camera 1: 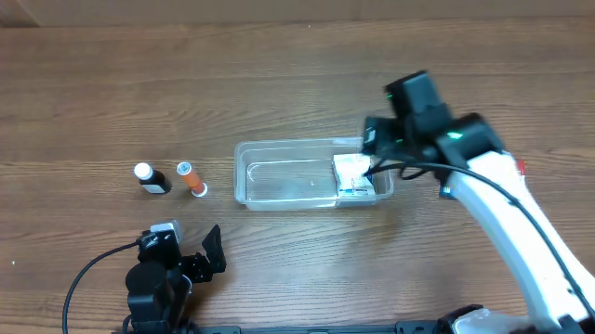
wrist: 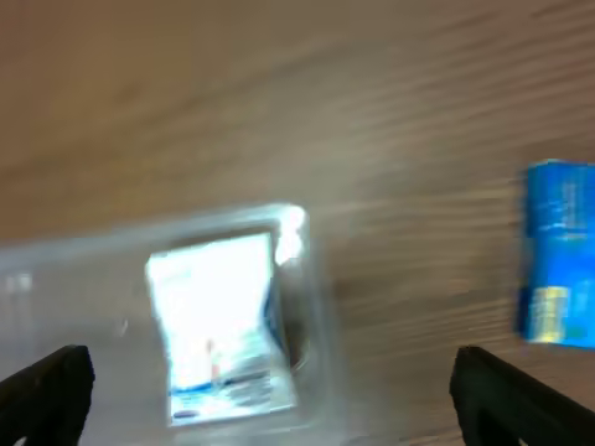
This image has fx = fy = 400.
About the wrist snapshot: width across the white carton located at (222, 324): 7.3 centimetres
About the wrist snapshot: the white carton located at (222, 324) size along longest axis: 11.0 centimetres
